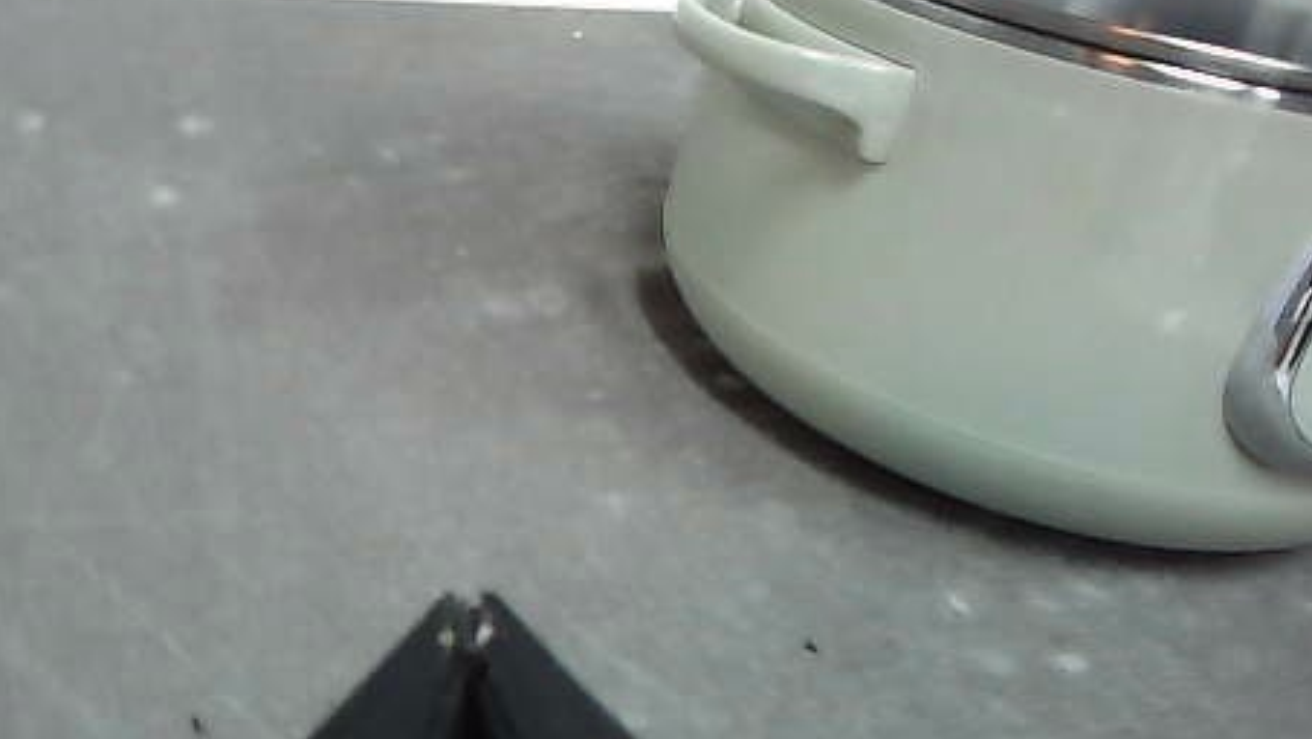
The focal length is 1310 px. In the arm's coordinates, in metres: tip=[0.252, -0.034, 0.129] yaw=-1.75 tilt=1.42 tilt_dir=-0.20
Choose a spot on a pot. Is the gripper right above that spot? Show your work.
Pot: pixel (1026, 230)
Spot straight below the gripper: below the image
Error right in the image ≈ 0.138 m
Error up in the image ≈ 0.189 m
Image right, in the arm's axes = (cos(yaw), sin(yaw)) = (cos(-1.75), sin(-1.75)) = (-0.178, -0.984)
Image up, in the arm's axes = (-sin(yaw), cos(yaw)) = (0.984, -0.178)
Move = error right × image right + error up × image up = 0.138 × (-0.178, -0.984) + 0.189 × (0.984, -0.178) = (0.161, -0.169) m
New position = tip + move = (0.252, -0.034) + (0.161, -0.169) = (0.413, -0.203) m
Distance to move = √(0.161² + (-0.169)²) = 0.233 m
Lined up (within 0.02 m)? 0.233 ≥ 0.02, so no
